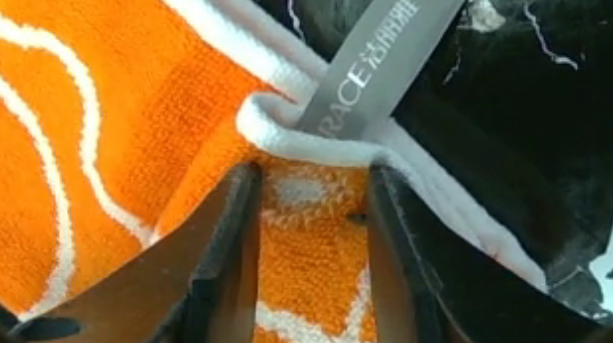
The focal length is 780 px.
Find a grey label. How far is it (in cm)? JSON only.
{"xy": [399, 30], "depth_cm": 13.8}
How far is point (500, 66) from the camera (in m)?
0.137
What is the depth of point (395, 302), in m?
0.094
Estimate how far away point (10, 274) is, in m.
0.205
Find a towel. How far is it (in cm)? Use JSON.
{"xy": [60, 76], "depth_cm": 18.0}
